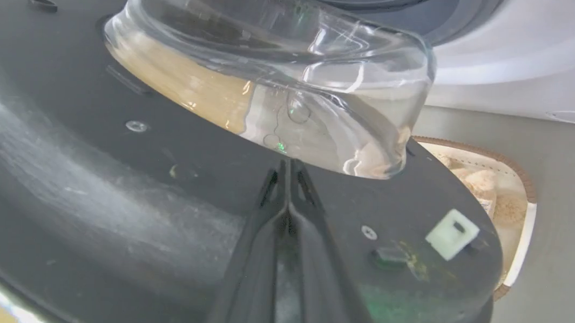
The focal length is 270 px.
(1) Estimate how far from the lens pixel (438, 122) is.
Solution: 22 in
(2) So how far away from us is pixel (515, 139) in this picture?
Solution: 19 in
(3) Taking pixel (503, 62) as the closer one, how much farther is pixel (496, 208)?
Solution: 5 in
